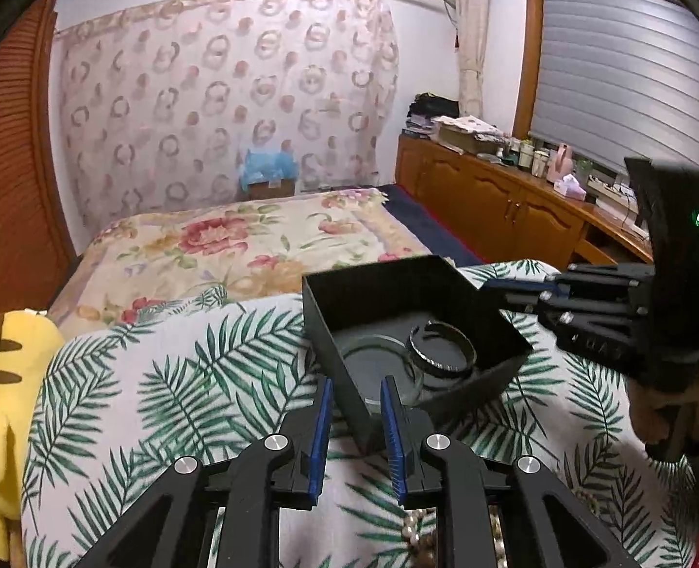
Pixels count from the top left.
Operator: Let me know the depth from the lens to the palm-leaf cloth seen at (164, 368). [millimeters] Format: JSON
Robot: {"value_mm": 208}
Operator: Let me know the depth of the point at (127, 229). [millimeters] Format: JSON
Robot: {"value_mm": 971}
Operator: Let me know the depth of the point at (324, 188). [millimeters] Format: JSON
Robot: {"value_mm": 2066}
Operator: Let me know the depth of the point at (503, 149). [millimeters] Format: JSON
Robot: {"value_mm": 1514}
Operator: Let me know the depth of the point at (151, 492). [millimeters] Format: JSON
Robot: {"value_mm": 48}
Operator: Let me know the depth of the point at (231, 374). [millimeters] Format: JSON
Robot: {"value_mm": 212}
